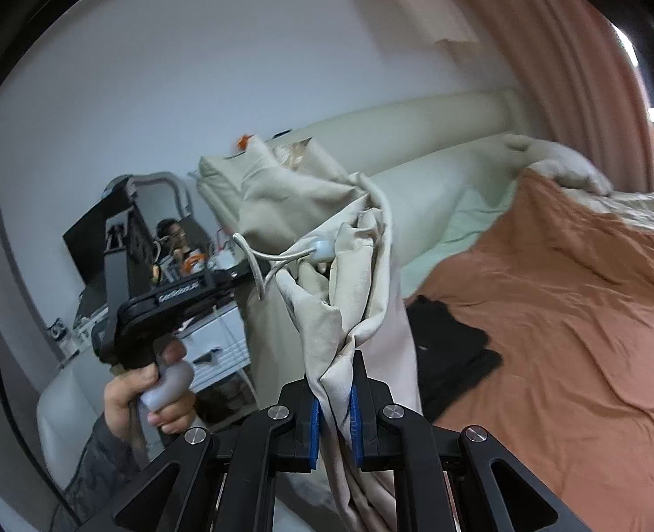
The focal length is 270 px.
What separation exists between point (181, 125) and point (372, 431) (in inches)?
42.09

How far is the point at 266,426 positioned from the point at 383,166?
41.82 inches

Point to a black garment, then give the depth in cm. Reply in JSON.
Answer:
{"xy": [446, 352], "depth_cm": 49.2}

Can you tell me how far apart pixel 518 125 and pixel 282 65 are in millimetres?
1383

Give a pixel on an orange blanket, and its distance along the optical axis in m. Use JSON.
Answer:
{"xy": [561, 304], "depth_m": 0.489}

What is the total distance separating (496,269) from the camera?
2.355 feet

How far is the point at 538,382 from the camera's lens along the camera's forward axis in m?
0.356

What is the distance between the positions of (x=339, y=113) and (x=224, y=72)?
20.39 inches

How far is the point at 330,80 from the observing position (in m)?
0.991

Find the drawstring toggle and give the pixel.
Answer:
(322, 250)

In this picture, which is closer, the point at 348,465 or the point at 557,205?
the point at 348,465

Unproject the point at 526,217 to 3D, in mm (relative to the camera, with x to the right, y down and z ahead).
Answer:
(691, -187, 751)

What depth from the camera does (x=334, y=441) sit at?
90mm

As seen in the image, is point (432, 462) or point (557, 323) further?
point (557, 323)

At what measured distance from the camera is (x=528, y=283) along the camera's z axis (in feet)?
2.009

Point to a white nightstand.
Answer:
(213, 339)

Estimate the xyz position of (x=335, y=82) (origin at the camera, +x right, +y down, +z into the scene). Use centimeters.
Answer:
(3.1, -81.1, 100.1)

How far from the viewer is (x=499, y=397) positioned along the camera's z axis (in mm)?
373

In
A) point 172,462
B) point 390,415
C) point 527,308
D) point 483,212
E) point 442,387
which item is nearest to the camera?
point 172,462

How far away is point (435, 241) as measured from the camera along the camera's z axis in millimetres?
1014

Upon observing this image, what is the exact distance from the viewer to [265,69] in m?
0.869
